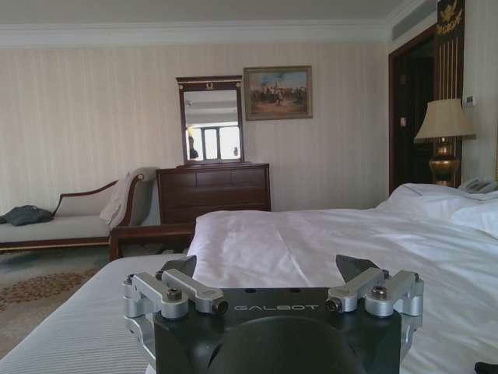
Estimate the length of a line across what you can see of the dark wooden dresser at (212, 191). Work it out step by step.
True size ~ 114.1 cm
Edges: (159, 196), (269, 187)
Size in the image = sqrt((269 - 159)**2 + (196 - 187)**2) = 110 px
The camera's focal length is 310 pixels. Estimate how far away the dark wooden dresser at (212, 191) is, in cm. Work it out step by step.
Depth = focal length * true size / size in the image = 310 * 114.1 / 110 = 321.6 cm
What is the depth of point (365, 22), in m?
3.621
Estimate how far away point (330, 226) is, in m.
1.282
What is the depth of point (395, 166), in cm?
365.2
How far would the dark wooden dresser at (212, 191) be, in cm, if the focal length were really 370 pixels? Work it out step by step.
Depth = focal length * true size / size in the image = 370 * 114.1 / 110 = 383.8 cm
